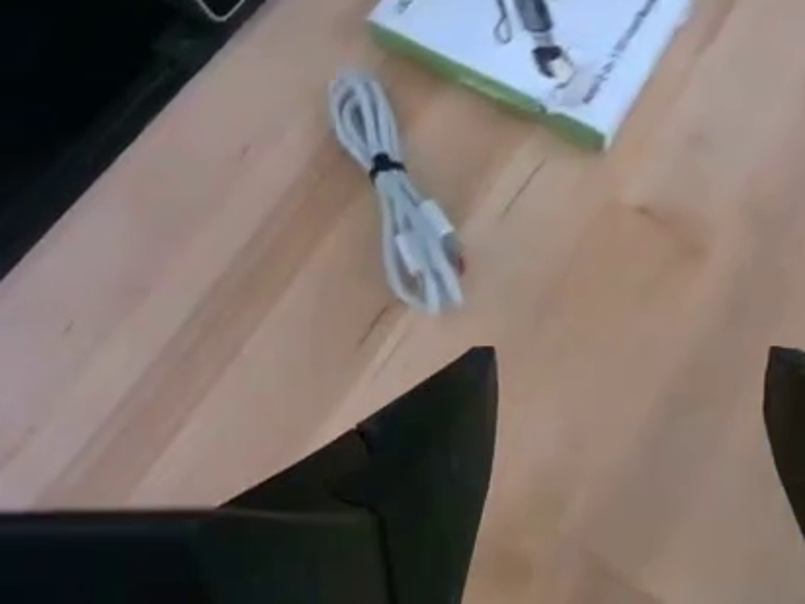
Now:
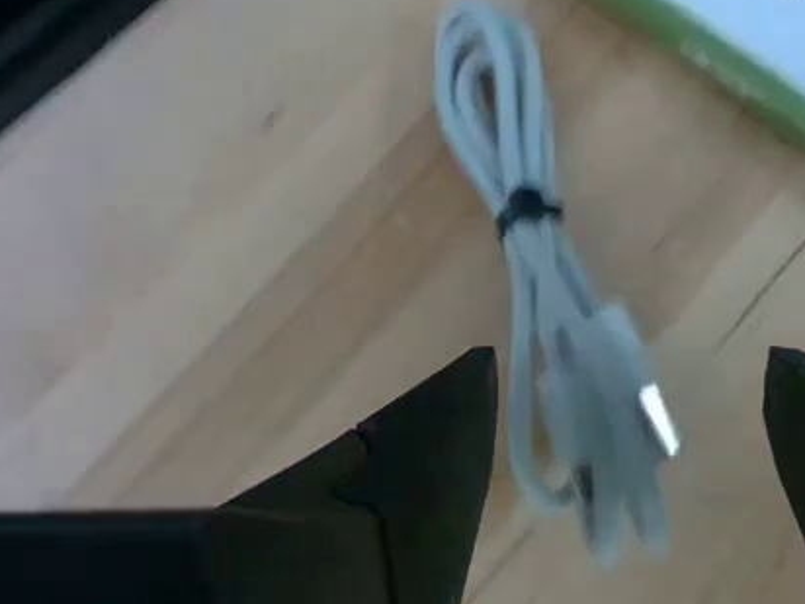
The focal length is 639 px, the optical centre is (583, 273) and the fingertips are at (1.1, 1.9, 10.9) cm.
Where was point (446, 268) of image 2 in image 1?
[350, 207]
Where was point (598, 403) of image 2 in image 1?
[423, 240]
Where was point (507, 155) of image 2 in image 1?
[371, 143]
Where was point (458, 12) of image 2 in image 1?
[338, 80]
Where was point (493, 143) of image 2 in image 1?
[364, 140]
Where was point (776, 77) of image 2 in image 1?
[505, 84]
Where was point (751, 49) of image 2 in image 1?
[489, 73]
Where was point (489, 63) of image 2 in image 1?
[357, 102]
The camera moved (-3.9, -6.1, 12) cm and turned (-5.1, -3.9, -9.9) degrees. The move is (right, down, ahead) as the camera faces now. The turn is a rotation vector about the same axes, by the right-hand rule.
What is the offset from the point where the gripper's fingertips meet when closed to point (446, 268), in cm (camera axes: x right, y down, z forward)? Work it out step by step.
Match in image 1: (350, 207)
Lens distortion: small
Corrected for the turn = (350, 207) rotated by (5.1, 3.9, 9.9) degrees = (414, 116)
Disparity in y = 116 - 268 = -152 px
Pixels from centre = 116 - 273 = -157 px
Depth = (focal length * move down - pixels from centre * move ahead) / disparity = (639 * (-6.1) - (-157) * 12) / (-152) = (-3897.9 - (-1884)) / (-152) = -2013.9 / (-152) = 13.2 cm
Right of the camera = (x - centre x) * depth / focal length = (446 - 583) * 13.2 / 639 = -2.8 cm
Down from the camera = (y - centre y) * depth / focal length = (268 - 273) * 13.2 / 639 = -0.1 cm
Offset = (right, down, depth) - fingertips = (-2.8, -0.1, 13.2) - (1.1, 1.9, 10.9) = (-3.9, -2.0, 2.3) cm
Between the fingers? no
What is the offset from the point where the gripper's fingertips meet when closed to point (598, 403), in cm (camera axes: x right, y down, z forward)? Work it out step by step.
Match in image 1: (423, 240)
Lens distortion: small
Corrected for the turn = (423, 240) rotated by (5.1, 3.9, 9.9) degrees = (480, 160)
Disparity in y = 160 - 403 = -243 px
Pixels from centre = 160 - 273 = -113 px
Depth = (focal length * move down - pixels from centre * move ahead) / disparity = (639 * (-6.1) - (-113) * 12) / (-243) = (-3897.9 - (-1356)) / (-243) = -2541.9 / (-243) = 10.5 cm
Right of the camera = (x - centre x) * depth / focal length = (598 - 583) * 10.5 / 639 = 0.2 cm
Down from the camera = (y - centre y) * depth / focal length = (403 - 273) * 10.5 / 639 = 2.1 cm
Offset = (right, down, depth) - fingertips = (0.2, 2.1, 10.5) - (1.1, 1.9, 10.9) = (-0.9, 0.2, -0.4) cm
Between the fingers? yes
